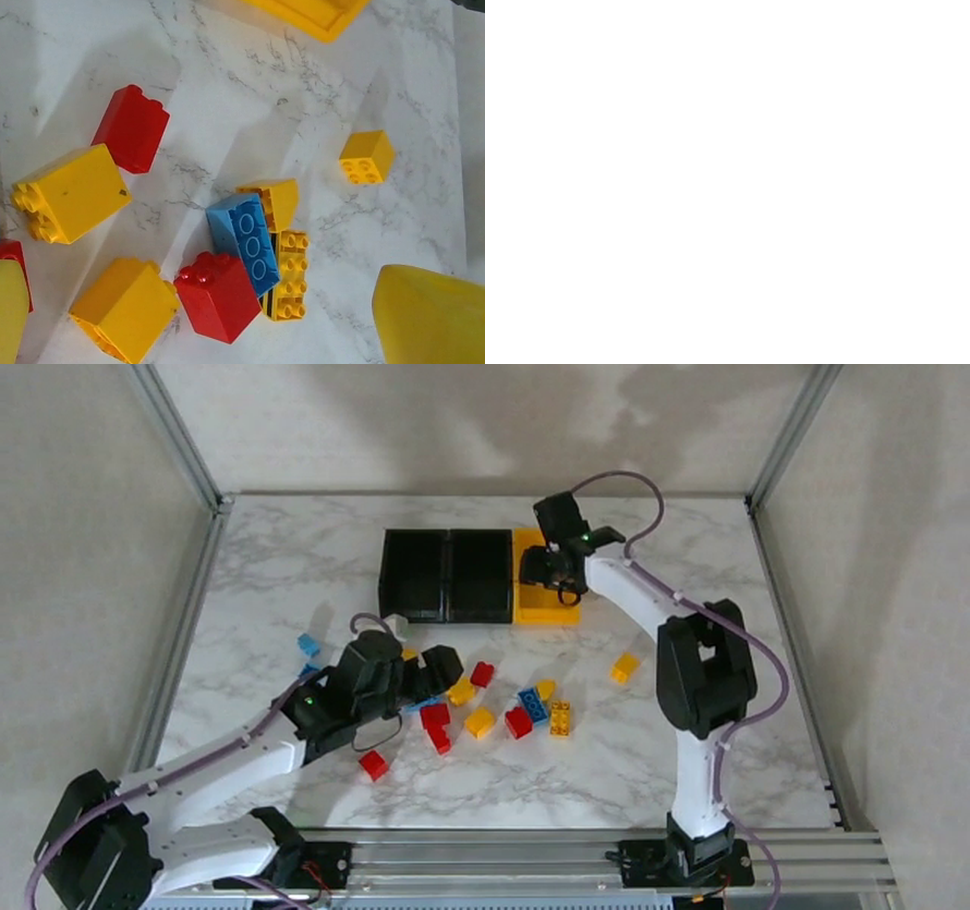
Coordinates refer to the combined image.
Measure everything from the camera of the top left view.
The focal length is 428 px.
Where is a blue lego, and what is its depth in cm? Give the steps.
Location: (243, 239)
Edge pixels: (217, 253), (270, 239)
Apparent span = √((270 − 217)² + (253 − 239)²) = 55 px
Actual span ≈ 3.8 cm
Distance = focal length × actual span / apparent span = 428 × 3.8 / 55 = 29.6 cm
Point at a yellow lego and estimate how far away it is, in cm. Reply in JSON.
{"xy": [123, 308], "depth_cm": 20.1}
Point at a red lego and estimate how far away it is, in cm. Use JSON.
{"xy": [219, 297], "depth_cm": 24.0}
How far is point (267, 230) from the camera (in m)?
0.285
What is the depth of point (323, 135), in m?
0.381
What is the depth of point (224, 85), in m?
0.305
